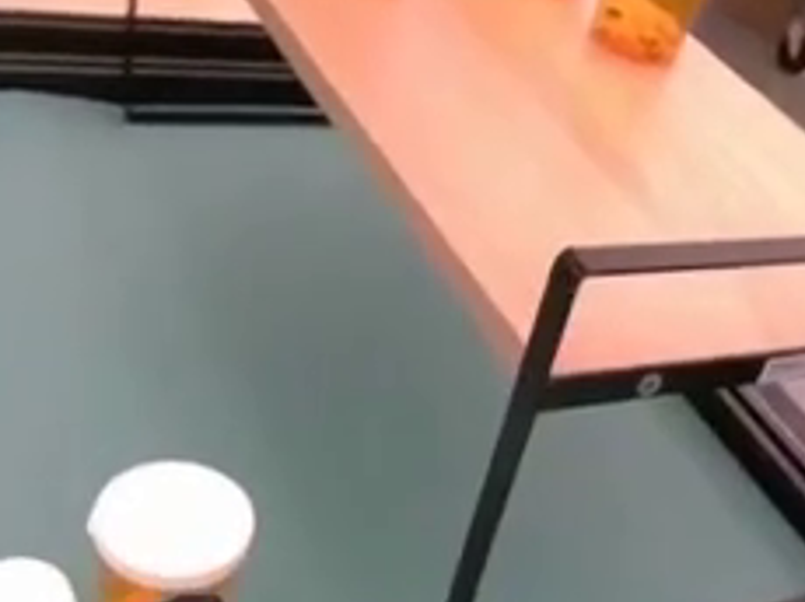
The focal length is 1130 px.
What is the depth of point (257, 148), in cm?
61.5
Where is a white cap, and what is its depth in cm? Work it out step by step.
Position in the image: (173, 512)
Edges: (105, 491), (240, 558)
Size in the image = √((240 − 105)² + (558 − 491)²) = 151 px
Actual size ≈ 4.4 cm
Depth = focal length × actual size ÷ size in the image = 1130 × 4.4 ÷ 151 = 32.9 cm
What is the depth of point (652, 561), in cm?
45.9
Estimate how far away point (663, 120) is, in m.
0.429
